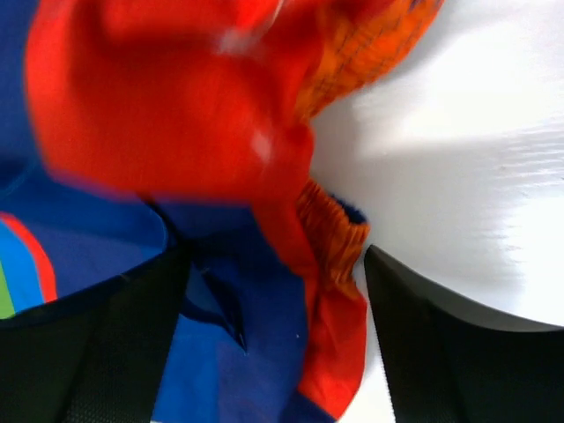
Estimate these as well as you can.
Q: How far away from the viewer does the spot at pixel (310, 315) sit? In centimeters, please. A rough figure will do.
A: Roughly 14 cm
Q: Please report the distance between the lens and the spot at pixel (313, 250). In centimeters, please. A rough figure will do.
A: Roughly 14 cm
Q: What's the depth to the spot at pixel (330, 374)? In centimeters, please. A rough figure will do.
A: Roughly 15 cm
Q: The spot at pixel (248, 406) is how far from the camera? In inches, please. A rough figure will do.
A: Roughly 6 in
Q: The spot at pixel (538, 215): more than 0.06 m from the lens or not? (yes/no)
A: Yes
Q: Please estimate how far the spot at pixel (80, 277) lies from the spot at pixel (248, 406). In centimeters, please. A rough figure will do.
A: Roughly 10 cm
